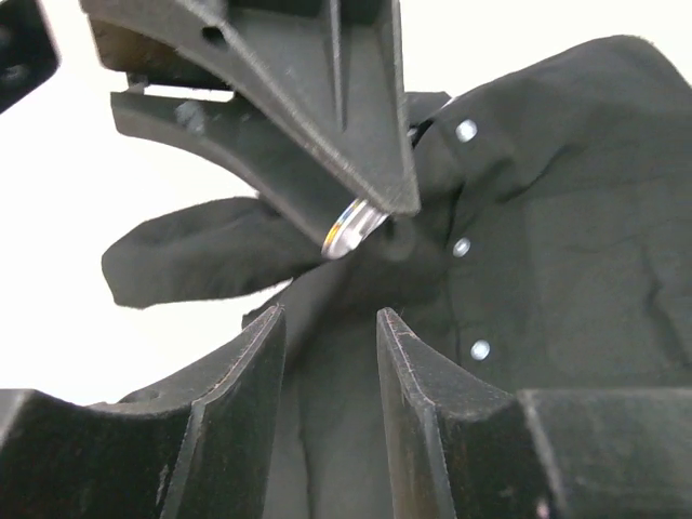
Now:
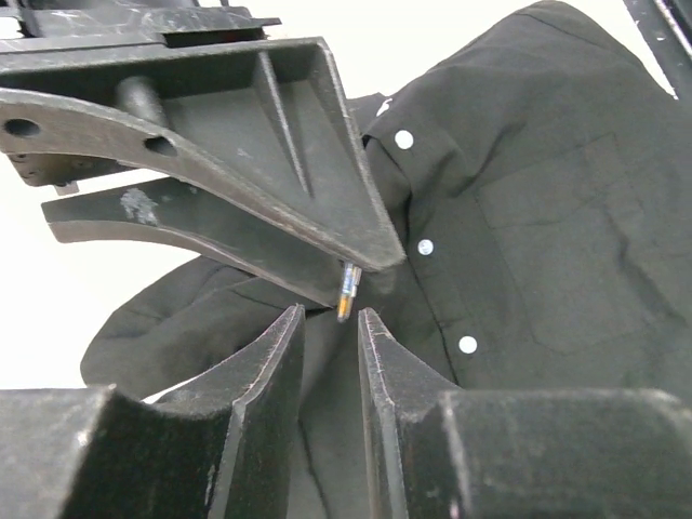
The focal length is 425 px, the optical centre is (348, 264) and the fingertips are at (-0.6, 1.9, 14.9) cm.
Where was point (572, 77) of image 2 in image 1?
[641, 113]
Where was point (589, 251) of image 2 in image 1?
[619, 286]
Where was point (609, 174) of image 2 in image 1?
[655, 216]
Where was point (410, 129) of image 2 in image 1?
[474, 122]
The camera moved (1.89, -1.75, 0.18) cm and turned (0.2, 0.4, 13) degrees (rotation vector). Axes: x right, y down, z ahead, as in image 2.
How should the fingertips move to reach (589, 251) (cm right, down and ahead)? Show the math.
In image 1: (619, 286)
Lens distortion: small
Without the rotation = (619, 286) rotated by (-0.2, -0.4, -13) degrees = (613, 226)
Parallax in y = 226 − 251 = -25 px
Pixels from centre = 226 − 264 = -38 px
Depth = (focal length × move down − pixels from centre × move ahead) ÷ parallax = (425 × (-1.75) − (-38) × 0.18) ÷ (-25) = (-743.75 − (-6.84)) ÷ (-25) = -736.91 ÷ (-25) = 29.5 cm
Right of the camera ≈ 16.9 cm
Down from the camera ≈ -0.9 cm
From the fingertips = (right, down, depth) − fingertips = (16.9, -0.9, 29.5) − (-0.6, 1.9, 14.9) = (17.5, -2.8, 14.6) cm
Between the fingers? no
